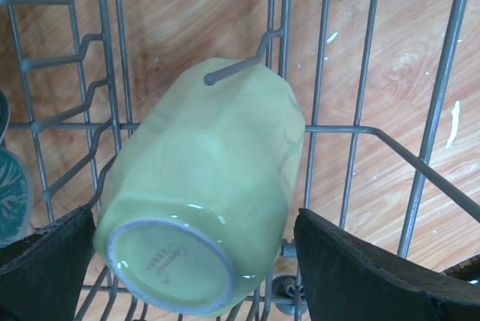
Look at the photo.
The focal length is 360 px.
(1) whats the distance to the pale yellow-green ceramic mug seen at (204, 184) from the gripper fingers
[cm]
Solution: I'd put it at 3.9 centimetres.
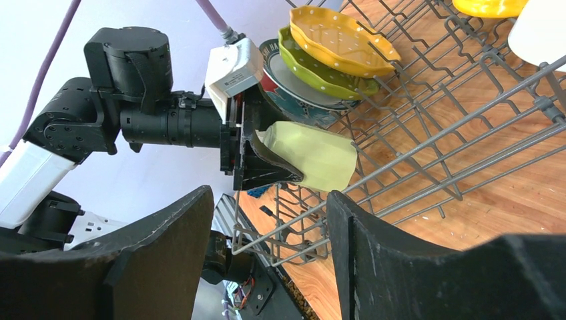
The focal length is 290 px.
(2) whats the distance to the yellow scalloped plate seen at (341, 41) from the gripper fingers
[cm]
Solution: I'd put it at 39.5 centimetres.
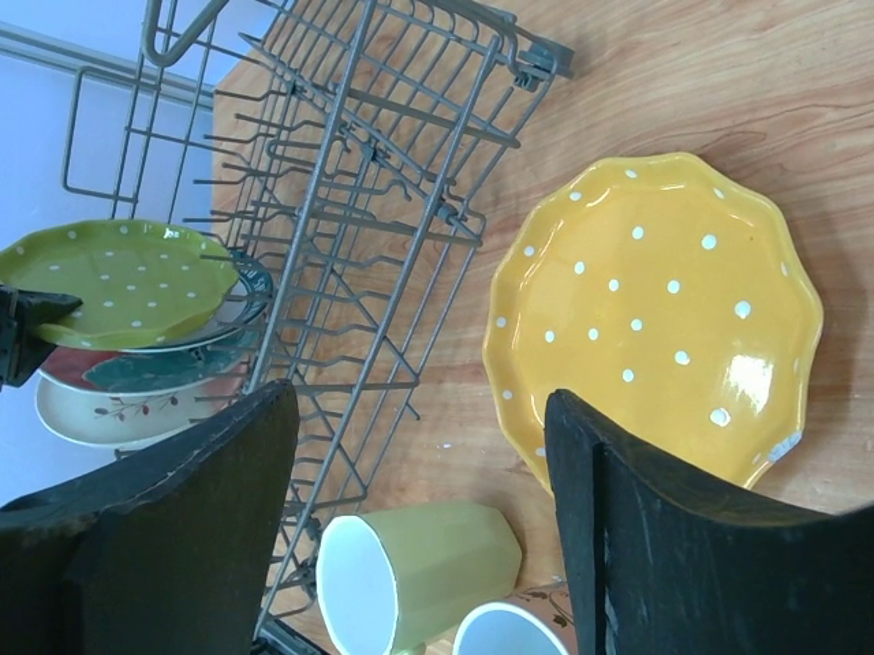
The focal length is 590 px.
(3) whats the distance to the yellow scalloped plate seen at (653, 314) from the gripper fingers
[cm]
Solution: I'd put it at 20.1 centimetres.
